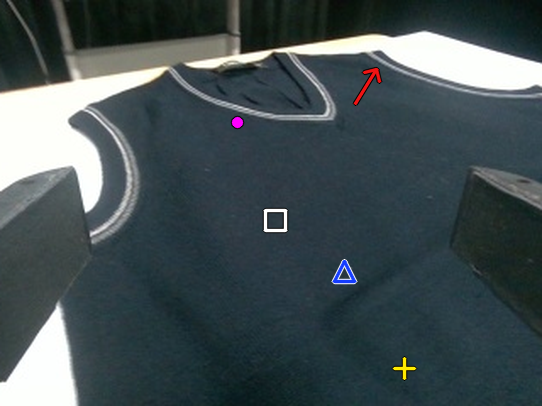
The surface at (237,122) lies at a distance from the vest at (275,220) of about 14 cm.
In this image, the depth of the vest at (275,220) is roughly 21 cm.
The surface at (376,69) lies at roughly 46 cm from the camera.
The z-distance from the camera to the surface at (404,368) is 15 cm.
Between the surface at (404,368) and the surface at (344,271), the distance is 5 cm.
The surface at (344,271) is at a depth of 19 cm.
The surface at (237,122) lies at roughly 32 cm from the camera.
